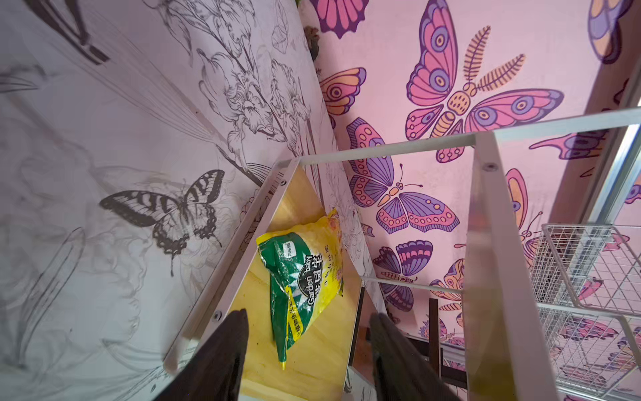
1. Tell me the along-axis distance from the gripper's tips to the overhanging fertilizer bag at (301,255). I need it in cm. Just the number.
10.2
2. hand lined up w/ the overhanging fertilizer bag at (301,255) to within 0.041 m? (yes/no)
No.
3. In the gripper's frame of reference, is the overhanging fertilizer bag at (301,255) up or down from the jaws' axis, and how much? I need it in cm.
down: 5.2
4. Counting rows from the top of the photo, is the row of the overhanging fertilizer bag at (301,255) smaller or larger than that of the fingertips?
Smaller.
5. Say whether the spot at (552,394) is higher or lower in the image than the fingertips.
Lower.
